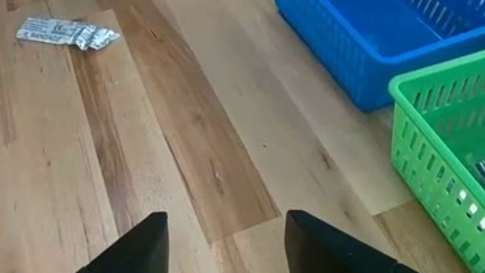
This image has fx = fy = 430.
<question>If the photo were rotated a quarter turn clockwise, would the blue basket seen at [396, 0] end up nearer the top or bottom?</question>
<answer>bottom</answer>
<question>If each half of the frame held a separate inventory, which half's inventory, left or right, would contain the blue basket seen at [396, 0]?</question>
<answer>right</answer>
